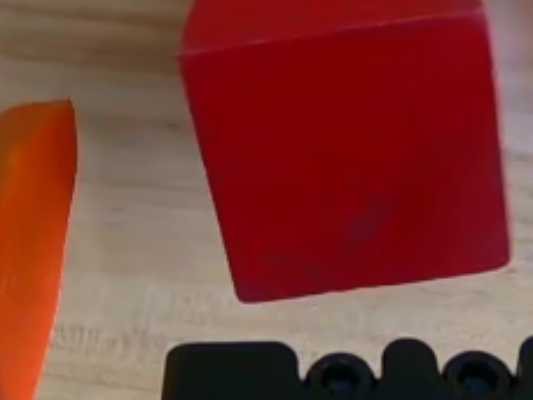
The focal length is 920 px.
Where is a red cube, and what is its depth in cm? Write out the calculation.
Pixel: (335, 64)
Edges: (200, 137), (494, 94)
Size in pixels = sqrt((494 - 200)^2 + (137 - 94)^2) = 297 px
Actual size ≈ 3.8 cm
Distance = focal length * actual size / size in pixels = 920 * 3.8 / 297 = 11.8 cm
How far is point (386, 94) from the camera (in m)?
0.118
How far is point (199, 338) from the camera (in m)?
0.185
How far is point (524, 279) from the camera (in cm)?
17.9
